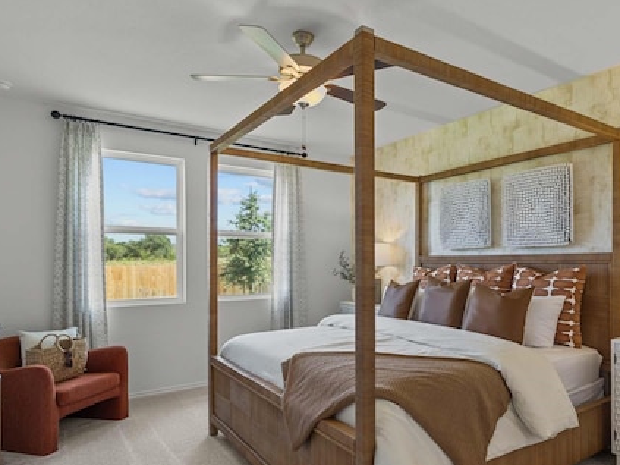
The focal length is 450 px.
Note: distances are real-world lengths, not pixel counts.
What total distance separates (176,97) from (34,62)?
950mm

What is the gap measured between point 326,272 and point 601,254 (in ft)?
10.7

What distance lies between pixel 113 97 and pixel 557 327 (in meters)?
3.91

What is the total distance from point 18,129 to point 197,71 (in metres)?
1.81

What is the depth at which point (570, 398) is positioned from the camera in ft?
8.39

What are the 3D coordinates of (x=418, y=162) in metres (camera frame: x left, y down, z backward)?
(-1.20, -0.77, -4.91)

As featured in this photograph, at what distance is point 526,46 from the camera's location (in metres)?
2.78

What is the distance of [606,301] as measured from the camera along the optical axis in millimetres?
2870

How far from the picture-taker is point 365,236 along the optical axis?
1.75 metres

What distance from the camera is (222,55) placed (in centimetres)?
311

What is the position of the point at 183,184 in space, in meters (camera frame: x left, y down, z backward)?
(1.25, -0.48, -4.87)

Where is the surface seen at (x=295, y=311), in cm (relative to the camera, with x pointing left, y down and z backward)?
(15, 92, -521)

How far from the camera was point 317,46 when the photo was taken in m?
2.94

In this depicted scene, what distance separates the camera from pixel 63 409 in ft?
11.2

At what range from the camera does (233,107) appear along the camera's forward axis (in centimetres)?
420

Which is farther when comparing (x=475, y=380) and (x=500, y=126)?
(x=500, y=126)

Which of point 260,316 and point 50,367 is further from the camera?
point 260,316

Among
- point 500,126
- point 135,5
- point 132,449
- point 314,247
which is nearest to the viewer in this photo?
point 135,5

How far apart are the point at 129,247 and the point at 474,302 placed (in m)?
3.32

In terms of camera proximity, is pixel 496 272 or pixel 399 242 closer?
pixel 496 272

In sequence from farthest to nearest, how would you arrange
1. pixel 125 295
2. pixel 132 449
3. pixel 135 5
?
pixel 125 295 > pixel 132 449 > pixel 135 5

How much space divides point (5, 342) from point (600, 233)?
178 inches

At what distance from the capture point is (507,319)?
282cm
